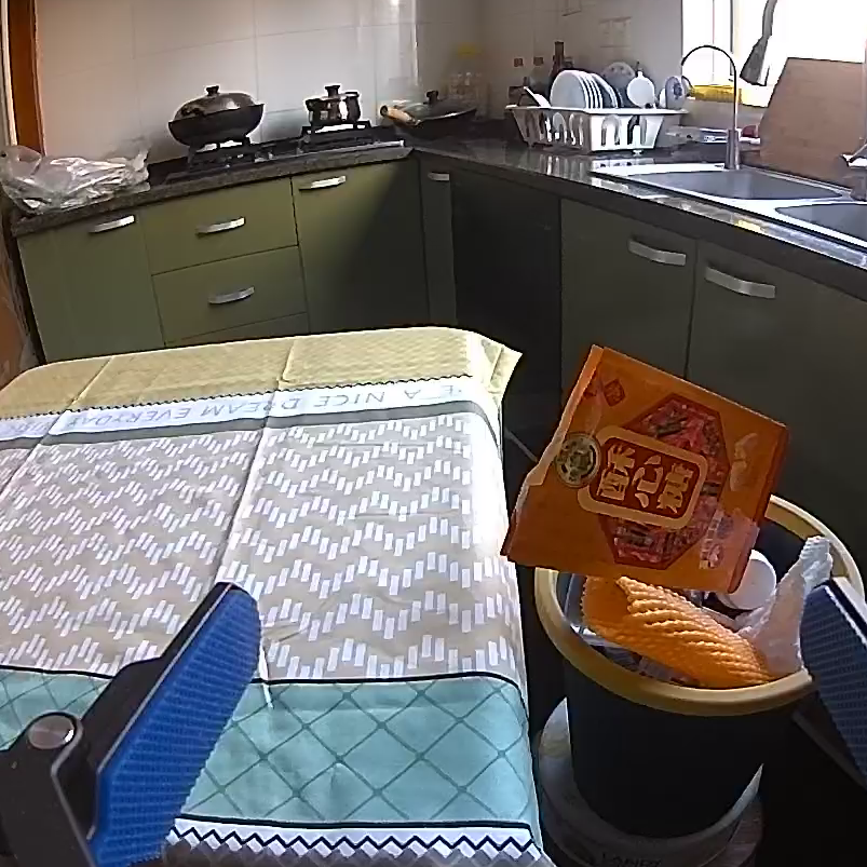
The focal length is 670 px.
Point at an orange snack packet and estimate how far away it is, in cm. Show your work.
Position in the image: (647, 491)
Edge pixels: (615, 576), (689, 383)
Size in the image = sqrt((689 - 615)^2 + (576 - 383)^2) = 207 px
Actual size ≈ 11.5 cm
Distance from the camera = focal length * actual size / size in the image = 670 * 11.5 / 207 = 37.2 cm
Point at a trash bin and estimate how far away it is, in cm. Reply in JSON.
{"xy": [674, 750], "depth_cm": 39.8}
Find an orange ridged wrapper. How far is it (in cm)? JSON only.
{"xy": [685, 632], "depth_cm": 35.4}
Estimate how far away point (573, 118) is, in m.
1.541
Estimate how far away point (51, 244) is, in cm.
156.9
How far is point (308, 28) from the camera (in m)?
2.075
